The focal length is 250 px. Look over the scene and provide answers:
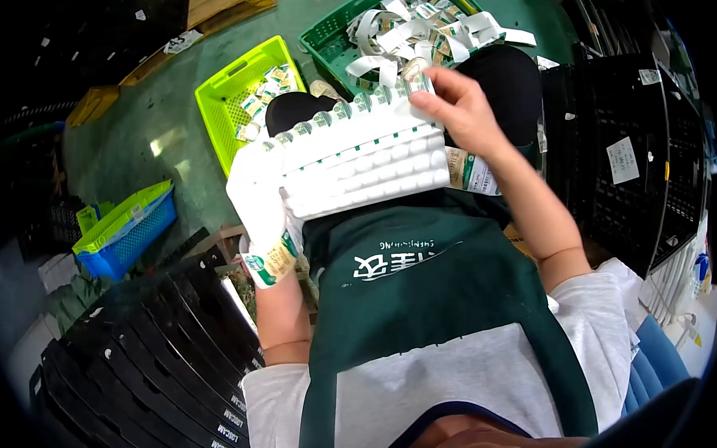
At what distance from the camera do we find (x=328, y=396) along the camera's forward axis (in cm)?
18.3

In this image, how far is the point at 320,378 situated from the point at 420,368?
96 mm

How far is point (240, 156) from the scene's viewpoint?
0.23 metres

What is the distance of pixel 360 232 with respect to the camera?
1.252 ft

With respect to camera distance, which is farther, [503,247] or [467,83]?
[503,247]

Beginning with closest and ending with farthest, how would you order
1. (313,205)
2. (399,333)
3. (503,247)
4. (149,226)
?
(399,333) → (503,247) → (313,205) → (149,226)

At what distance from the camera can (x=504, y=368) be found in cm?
15.0

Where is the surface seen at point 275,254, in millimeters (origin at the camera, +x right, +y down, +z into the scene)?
(-96, 35, 272)

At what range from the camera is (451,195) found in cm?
37.0

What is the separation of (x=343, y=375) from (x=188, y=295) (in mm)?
336

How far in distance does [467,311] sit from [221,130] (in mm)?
1008

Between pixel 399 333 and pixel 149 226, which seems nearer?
pixel 399 333

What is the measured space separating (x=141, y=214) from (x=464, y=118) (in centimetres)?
119.1

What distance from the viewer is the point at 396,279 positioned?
0.25 m

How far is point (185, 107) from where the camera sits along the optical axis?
86.0cm

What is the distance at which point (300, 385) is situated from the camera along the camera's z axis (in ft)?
0.67

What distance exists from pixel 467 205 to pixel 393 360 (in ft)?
0.90

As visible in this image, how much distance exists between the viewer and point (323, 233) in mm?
421

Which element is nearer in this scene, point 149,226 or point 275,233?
point 275,233

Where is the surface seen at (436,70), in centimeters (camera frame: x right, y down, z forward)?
(8.0, -15.7, 20.6)

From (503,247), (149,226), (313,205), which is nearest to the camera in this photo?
(503,247)

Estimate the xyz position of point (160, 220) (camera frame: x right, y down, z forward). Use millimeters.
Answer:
(-958, -24, 906)

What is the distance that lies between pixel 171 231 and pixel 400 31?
1.51 m
